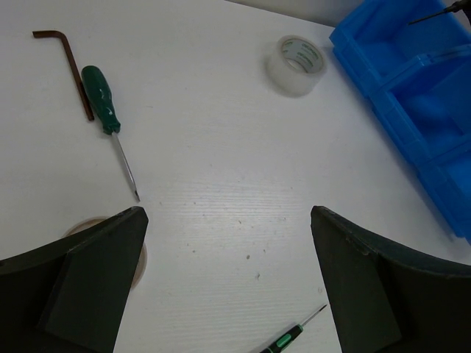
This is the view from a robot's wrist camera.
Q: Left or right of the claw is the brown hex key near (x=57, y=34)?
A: left
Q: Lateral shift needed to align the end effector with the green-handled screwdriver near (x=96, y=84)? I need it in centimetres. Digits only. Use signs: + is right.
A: -17.7
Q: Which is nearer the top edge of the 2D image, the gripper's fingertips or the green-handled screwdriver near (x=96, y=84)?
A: the green-handled screwdriver near (x=96, y=84)
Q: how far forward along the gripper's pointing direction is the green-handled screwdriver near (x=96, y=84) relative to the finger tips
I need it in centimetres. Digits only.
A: 24.9
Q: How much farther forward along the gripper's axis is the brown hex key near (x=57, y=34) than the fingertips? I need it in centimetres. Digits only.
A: 33.8
